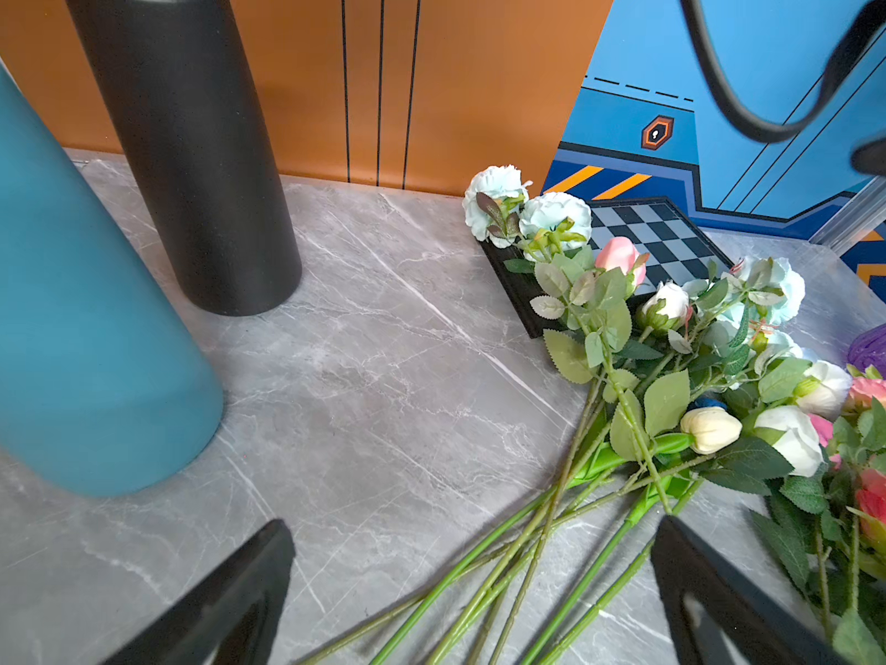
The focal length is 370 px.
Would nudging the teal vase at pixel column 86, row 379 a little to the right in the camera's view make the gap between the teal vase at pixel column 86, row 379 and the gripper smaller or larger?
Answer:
Smaller.
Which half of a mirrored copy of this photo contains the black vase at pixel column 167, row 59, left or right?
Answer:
Right.
